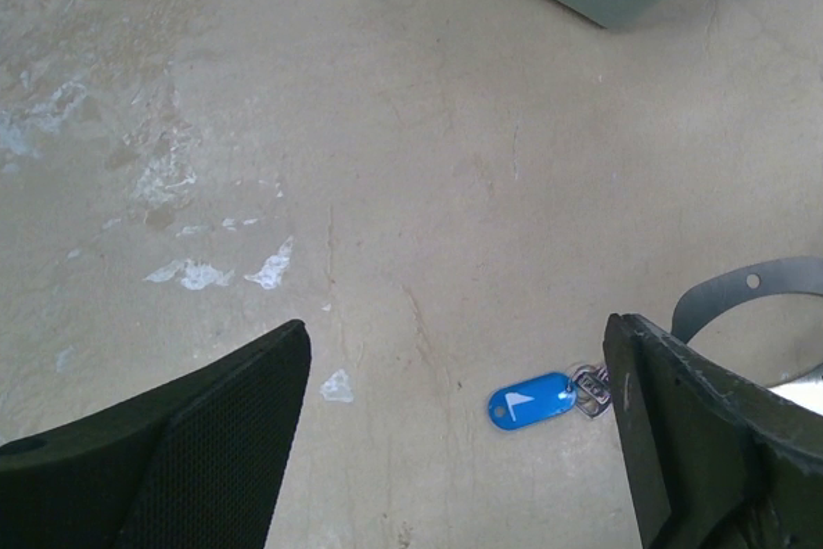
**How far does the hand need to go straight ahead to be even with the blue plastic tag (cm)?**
6.1 centimetres.

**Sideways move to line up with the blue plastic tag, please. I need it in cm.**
Right: 2.8 centimetres.

